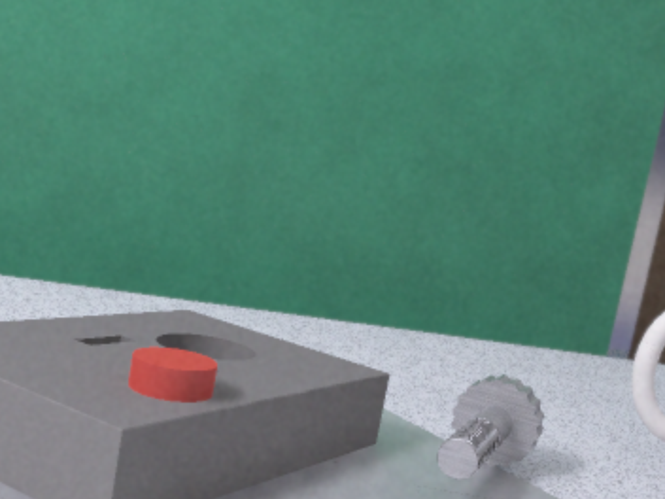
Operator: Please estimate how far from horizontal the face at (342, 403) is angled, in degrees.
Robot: 90
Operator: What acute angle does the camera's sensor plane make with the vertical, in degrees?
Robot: 6
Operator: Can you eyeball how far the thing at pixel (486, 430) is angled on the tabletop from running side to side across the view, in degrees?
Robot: 68
